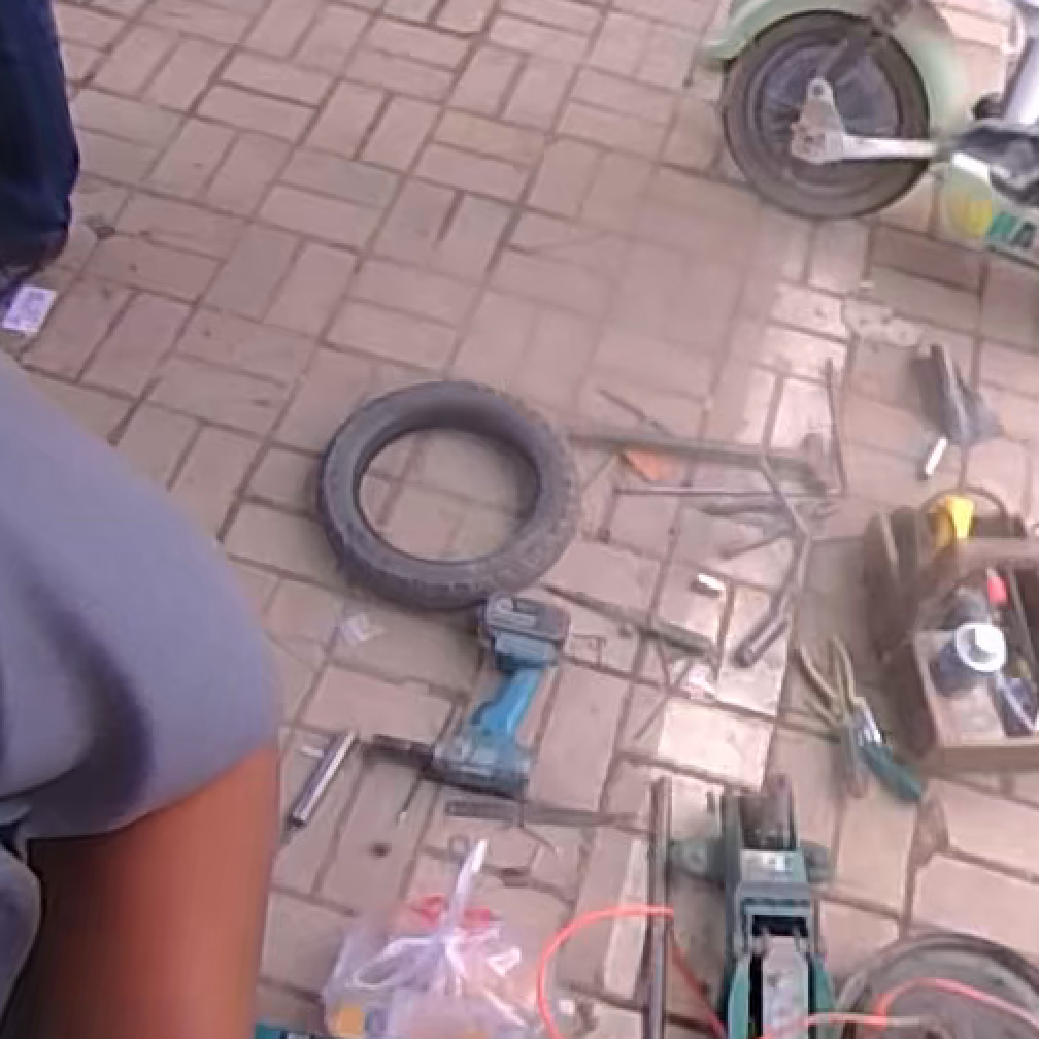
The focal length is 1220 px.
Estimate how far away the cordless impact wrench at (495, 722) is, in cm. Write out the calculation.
Edge pixels: (501, 595), (451, 787)
True size parallel to the image plane ≈ 24.5 cm
Size in the image = √((501 − 451)² + (787 − 595)²) = 198 px
Distance = focal length × true size / size in the image = 1220 × 24.5 / 198 = 151.0 cm
